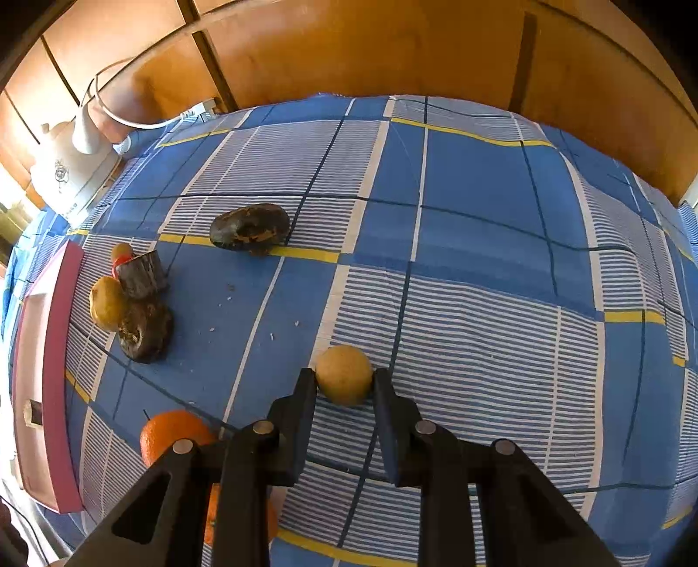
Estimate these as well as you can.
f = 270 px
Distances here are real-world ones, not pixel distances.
Could you work out the distance between the spot at (526, 298) and the spot at (185, 315)?
Answer:
The Euclidean distance from the spot at (526, 298) to the spot at (185, 315) measures 210 mm.
Along the viewing direction, how far away is the spot at (475, 191)?
Answer:
Relative to the camera, the spot at (475, 191) sits at a depth of 160 mm.
Give me the depth of the spot at (185, 315).
Answer:
The spot at (185, 315) sits 155 mm from the camera.
Quick one: the spot at (473, 260) or the spot at (426, 145), which is farther out from the camera?
Answer:
Measured from the camera, the farther of the spot at (426, 145) and the spot at (473, 260) is the spot at (426, 145).
Estimate depth: the spot at (265, 325).
Answer:
Looking through the camera, the spot at (265, 325) is about 144 mm away.
